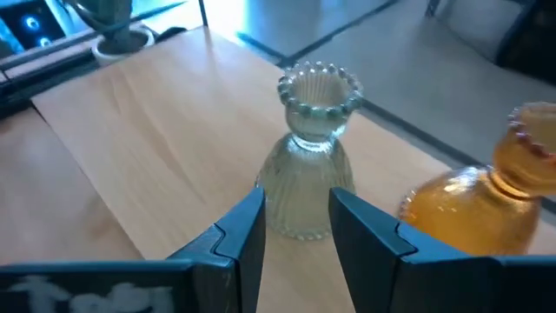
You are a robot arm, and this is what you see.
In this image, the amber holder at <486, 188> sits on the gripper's right.
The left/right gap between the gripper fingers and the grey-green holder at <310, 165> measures 0.7 cm right.
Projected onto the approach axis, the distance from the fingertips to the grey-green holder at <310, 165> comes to 3.7 cm.
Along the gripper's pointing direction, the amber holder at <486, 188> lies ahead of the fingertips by 2.6 cm.
